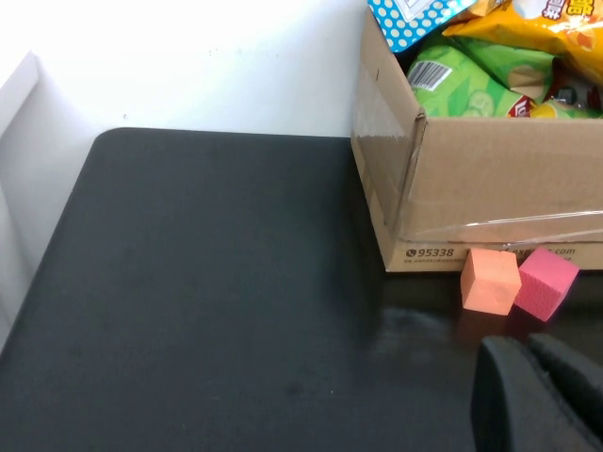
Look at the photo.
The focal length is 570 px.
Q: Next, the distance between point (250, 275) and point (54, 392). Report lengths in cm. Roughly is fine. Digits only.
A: 17
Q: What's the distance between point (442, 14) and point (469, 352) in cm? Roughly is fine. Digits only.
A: 26
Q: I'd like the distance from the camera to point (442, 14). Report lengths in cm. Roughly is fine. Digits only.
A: 43
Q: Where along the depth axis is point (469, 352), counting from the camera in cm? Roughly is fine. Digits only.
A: 42
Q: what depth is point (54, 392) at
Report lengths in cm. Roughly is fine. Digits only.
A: 38
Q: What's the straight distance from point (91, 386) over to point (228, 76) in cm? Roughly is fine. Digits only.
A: 35
